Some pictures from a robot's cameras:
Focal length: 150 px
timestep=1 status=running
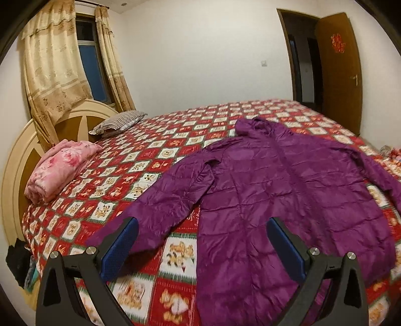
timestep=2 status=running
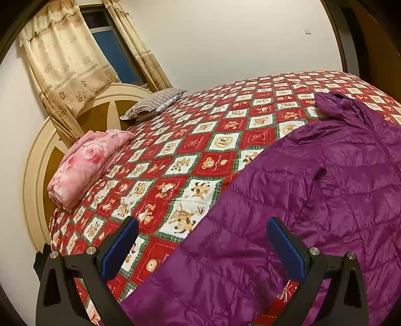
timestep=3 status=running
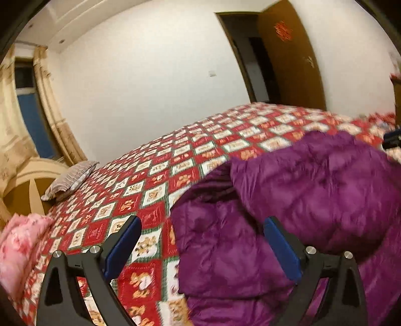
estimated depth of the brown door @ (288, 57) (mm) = 1605
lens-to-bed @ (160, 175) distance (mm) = 523
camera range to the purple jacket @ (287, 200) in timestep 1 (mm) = 270
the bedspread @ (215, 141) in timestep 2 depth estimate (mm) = 437
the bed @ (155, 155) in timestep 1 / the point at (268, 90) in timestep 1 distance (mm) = 2139
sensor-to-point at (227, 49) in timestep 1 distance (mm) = 1668
